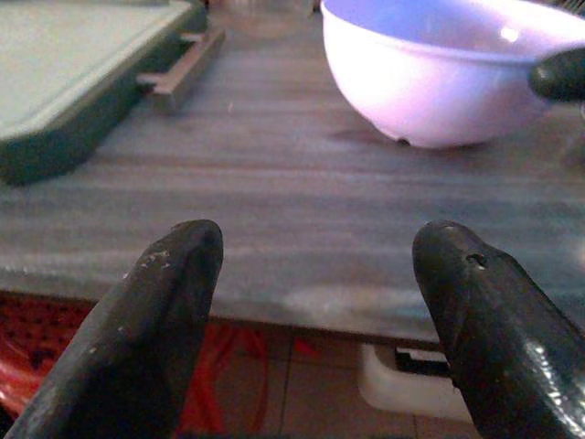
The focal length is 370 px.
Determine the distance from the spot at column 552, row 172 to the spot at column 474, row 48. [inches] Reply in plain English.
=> Estimated: 3.9 inches.
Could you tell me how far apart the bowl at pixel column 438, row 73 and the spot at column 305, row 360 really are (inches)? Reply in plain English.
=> That's roughly 30.7 inches.
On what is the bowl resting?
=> On the table
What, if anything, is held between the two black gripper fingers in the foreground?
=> Nothing
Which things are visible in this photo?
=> A white bowl and a dark green object with a pale top are on a table, with red plastic items and a white object below, and black gripper fingers in front.
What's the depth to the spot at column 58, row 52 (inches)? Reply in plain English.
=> 9.3 inches, roughly.
